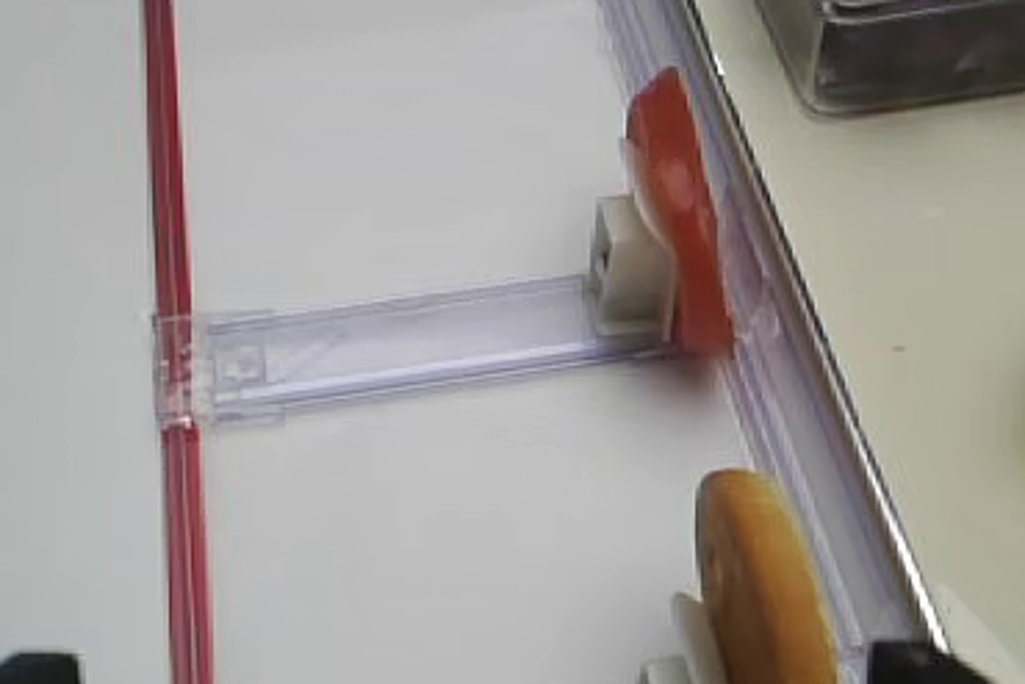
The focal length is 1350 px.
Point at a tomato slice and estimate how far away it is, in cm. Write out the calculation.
Pixel: (663, 131)
Endpoints: (649, 83), (713, 353)
Size in pixels = sqrt((713 - 649)^2 + (353 - 83)^2) = 277 px
Physical size ≈ 8.0 cm
Depth = focal length * physical size / size in pixels = 1350 * 8.0 / 277 = 39.0 cm
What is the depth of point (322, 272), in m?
0.428
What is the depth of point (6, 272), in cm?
43.0
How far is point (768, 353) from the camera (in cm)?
39.9
